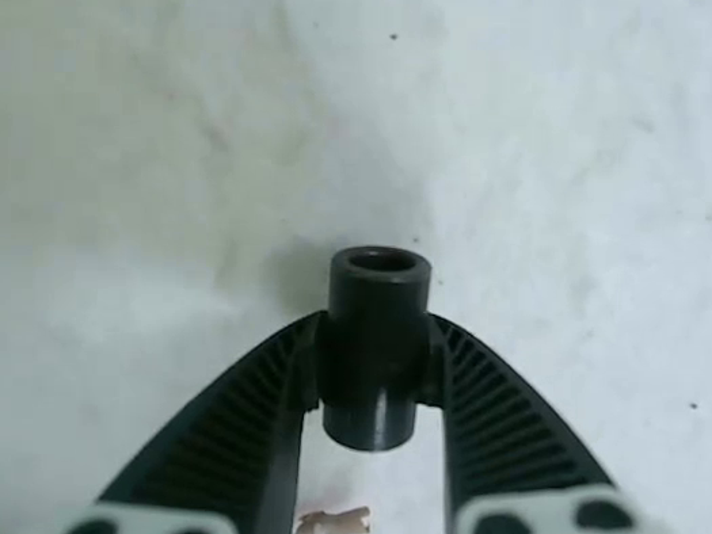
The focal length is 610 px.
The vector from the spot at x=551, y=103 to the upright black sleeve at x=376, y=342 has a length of fifty-seven millimetres.
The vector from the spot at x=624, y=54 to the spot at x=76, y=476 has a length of one hundred fifty-four millimetres.
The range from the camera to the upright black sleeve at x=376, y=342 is one hundred eleven millimetres.
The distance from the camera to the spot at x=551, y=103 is one hundred sixteen millimetres.
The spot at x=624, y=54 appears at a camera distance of one hundred twelve millimetres.
